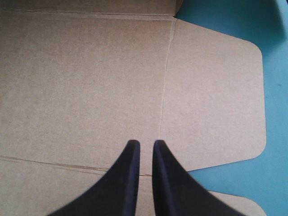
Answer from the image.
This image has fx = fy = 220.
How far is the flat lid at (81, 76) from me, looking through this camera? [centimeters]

Around 24.8 cm.

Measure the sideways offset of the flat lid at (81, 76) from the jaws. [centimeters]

Left by 7.1 cm.

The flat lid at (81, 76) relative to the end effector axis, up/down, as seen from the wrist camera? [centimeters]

Up by 0.7 cm.

